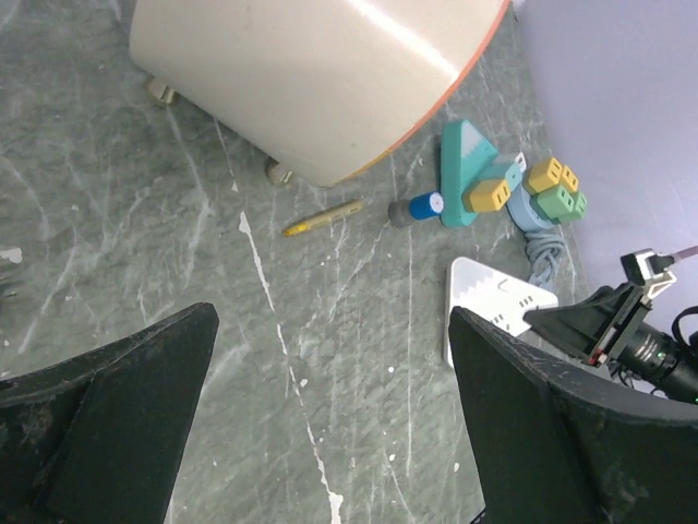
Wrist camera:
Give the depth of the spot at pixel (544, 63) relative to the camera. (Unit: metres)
Around 0.785 metres.

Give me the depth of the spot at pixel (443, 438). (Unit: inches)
Around 20.3 inches.

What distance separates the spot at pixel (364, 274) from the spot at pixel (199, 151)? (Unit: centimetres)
Around 21.3 centimetres.

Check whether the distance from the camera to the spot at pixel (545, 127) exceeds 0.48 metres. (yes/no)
Yes.

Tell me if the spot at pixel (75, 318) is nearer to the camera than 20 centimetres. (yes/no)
No.

